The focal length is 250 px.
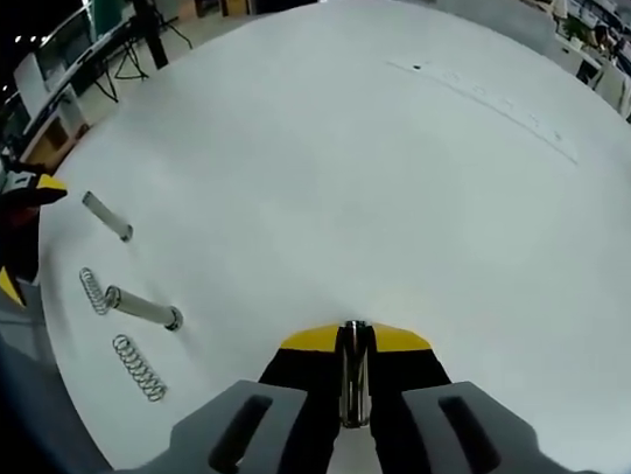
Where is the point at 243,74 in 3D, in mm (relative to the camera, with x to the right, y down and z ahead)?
(-111, -225, 285)

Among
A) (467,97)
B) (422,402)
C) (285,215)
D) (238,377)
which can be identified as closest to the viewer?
(422,402)

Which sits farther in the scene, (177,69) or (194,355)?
(177,69)

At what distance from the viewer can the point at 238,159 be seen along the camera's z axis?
0.657ft

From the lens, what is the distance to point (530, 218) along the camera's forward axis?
5.67 inches

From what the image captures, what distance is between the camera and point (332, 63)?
0.273 m

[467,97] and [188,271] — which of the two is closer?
[188,271]

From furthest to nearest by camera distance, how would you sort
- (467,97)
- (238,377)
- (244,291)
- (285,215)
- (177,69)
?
(177,69)
(467,97)
(285,215)
(244,291)
(238,377)

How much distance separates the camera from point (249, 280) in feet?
0.494

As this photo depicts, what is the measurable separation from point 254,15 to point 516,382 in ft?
16.799

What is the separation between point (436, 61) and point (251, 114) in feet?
0.946

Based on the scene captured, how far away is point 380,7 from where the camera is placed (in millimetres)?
472

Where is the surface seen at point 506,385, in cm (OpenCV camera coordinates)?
(11.2, 9.7, 9.7)

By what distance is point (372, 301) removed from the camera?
0.136m

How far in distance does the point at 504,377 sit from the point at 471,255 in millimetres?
87

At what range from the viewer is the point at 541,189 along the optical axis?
154 mm

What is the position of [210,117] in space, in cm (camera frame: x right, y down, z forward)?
(-12.3, -13.1, 24.0)

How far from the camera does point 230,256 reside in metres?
0.159

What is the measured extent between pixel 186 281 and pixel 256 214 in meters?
0.070

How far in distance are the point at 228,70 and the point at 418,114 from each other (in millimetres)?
290

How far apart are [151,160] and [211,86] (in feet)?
0.467

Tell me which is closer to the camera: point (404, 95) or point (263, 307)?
point (263, 307)

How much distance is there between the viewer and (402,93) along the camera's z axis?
0.745 ft
